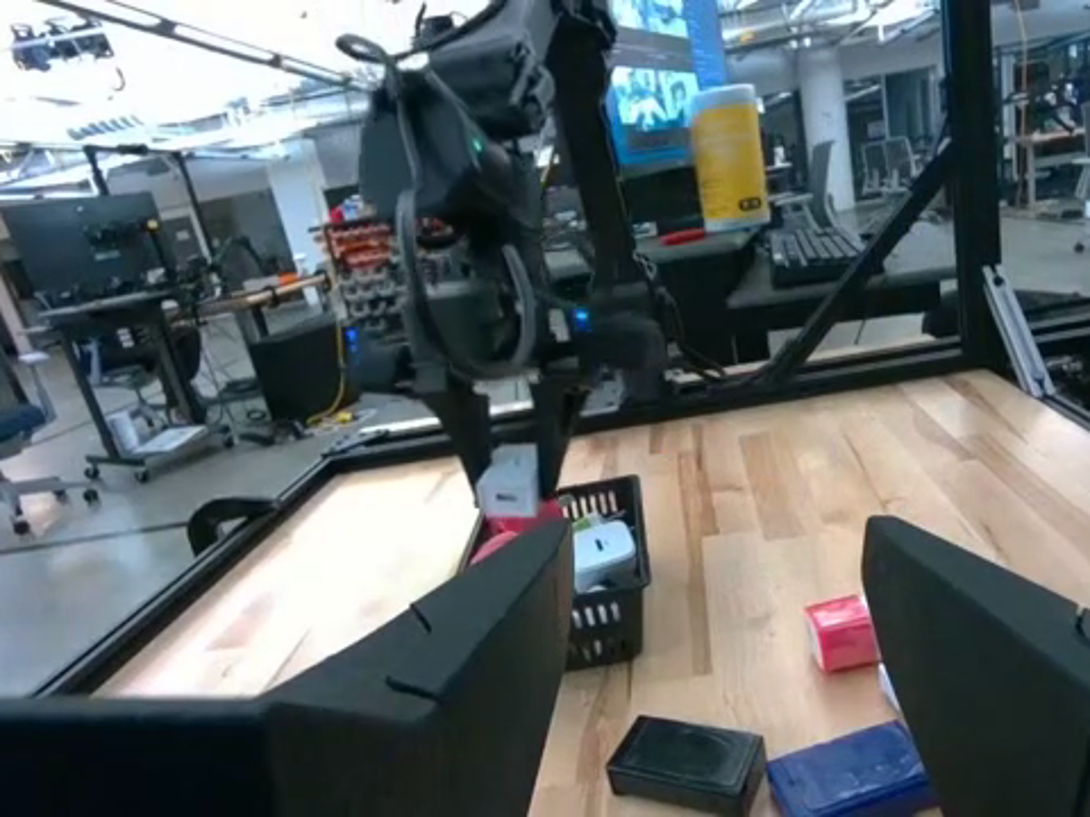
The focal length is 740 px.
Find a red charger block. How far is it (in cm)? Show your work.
Location: (839, 620)
Opposite edges: (834, 599), (848, 668)
Apparent span = sqrt((848 - 834)^2 + (668 - 599)^2) = 70 px
Actual span: about 3.4 cm
Distance from the camera = focal length * actual span / apparent span = 740 * 3.4 / 70 = 35.9 cm
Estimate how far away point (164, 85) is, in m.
4.089
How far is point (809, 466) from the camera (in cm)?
59.7
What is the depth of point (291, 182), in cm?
434.6
